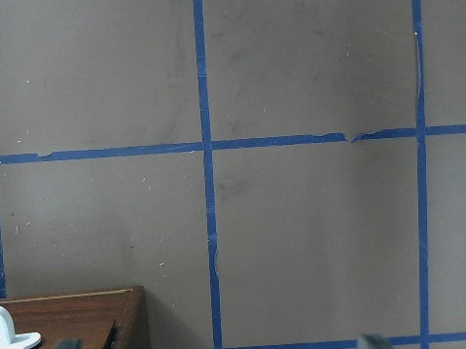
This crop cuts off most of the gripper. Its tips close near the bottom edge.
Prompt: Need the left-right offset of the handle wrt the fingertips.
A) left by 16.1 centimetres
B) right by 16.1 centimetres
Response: A

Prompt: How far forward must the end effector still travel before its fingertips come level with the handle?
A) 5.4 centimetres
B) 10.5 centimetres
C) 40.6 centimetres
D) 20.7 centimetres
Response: D

